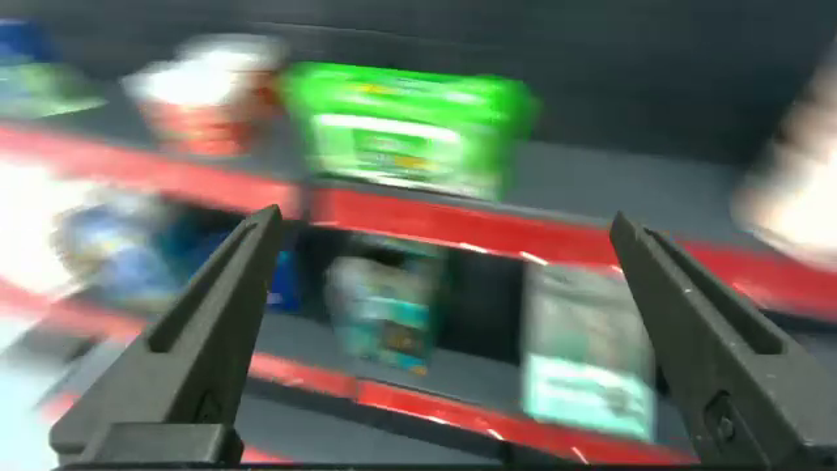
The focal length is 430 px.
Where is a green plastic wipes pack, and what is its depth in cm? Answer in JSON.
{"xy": [413, 130], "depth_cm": 36.3}
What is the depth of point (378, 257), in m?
0.626
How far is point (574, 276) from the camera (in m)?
0.725
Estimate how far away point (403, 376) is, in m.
0.684
